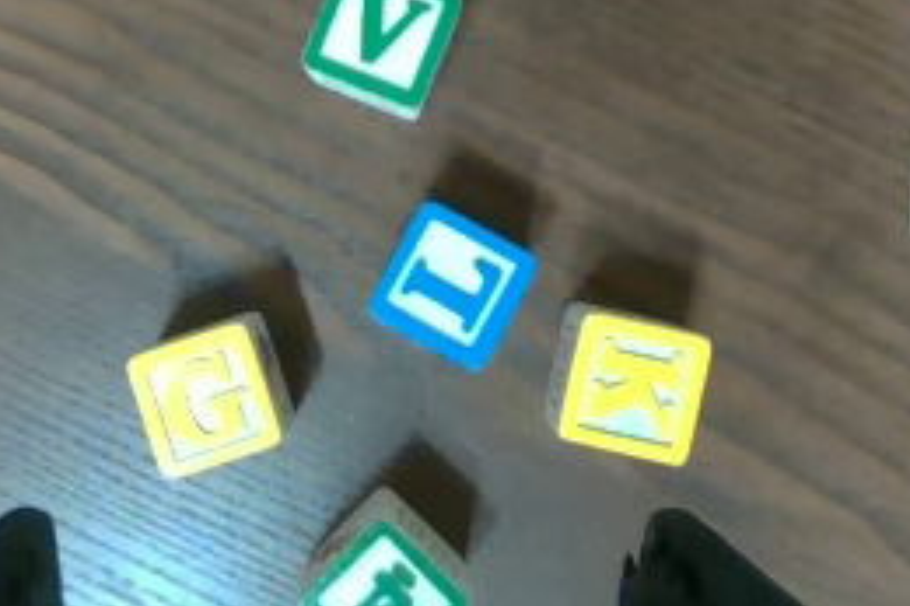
### Depth reading at the blue cube at 453,288? (in centimeters) Number only.
26.2

### Depth reading at the yellow block at 204,380? (in centimeters) Number only.
26.5

### dist the blue cube at 453,288 to the yellow block at 204,380? (in centimeters) Number only.
6.1

### Any idea how wide the yellow block at 204,380 is? (in centimeters) Number only.
3.2

### Measure the width of the blue cube at 453,288 from the image. (in centimeters) Number only.
3.0

